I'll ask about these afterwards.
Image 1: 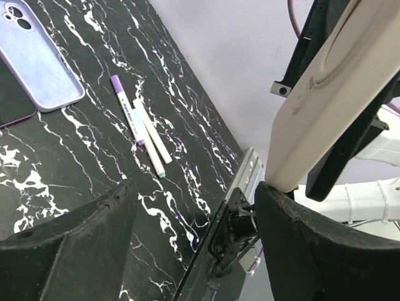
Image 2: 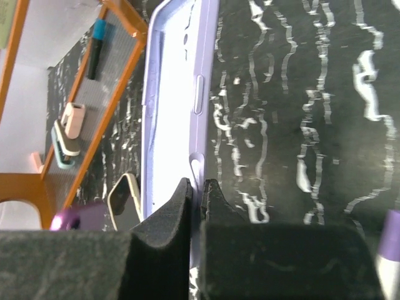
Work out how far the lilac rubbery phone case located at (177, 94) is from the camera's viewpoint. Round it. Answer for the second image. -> 0.17 m.
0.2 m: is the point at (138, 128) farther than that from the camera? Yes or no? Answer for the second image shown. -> Yes.
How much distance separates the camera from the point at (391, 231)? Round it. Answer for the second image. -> 0.16 m.
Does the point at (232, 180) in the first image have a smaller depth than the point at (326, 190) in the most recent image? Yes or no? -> No.
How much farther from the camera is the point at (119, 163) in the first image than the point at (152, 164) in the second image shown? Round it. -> 0.20 m.
